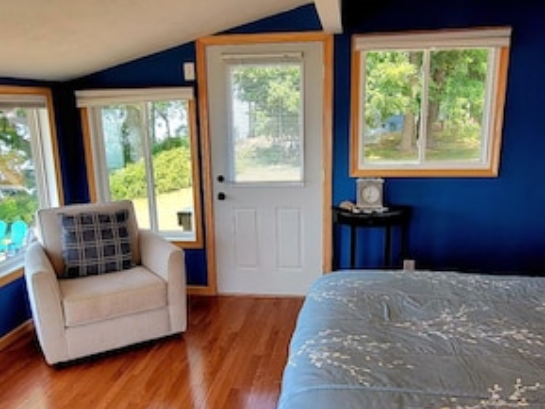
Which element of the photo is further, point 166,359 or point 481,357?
point 166,359

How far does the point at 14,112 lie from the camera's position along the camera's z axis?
3.24 meters

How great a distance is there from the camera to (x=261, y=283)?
367 centimetres

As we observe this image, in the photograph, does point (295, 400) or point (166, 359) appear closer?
point (295, 400)

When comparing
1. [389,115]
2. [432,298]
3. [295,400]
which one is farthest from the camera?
[389,115]

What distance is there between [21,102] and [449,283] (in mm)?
2864

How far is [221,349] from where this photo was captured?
9.20ft

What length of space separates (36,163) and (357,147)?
2326 millimetres

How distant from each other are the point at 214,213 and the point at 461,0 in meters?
2.21

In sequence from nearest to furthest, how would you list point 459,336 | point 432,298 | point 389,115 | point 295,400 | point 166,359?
point 295,400
point 459,336
point 432,298
point 166,359
point 389,115

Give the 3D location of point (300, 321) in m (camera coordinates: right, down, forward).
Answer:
(0.11, 0.44, 1.75)

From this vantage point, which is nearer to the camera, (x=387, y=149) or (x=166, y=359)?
(x=166, y=359)

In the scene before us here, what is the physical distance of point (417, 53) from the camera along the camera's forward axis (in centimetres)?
320

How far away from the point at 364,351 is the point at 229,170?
228 centimetres

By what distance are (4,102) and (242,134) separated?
1.56 meters

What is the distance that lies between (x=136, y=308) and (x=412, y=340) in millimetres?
1747

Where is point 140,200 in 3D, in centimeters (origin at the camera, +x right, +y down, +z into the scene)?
(-105, -2, 376)

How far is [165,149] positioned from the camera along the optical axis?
11.8ft

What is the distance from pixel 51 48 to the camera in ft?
8.69

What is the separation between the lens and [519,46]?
302cm

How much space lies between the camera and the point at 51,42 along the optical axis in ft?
8.37

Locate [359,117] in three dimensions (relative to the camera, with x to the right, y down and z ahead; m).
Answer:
(0.60, -0.60, 3.30)

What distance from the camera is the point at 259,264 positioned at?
11.9 feet
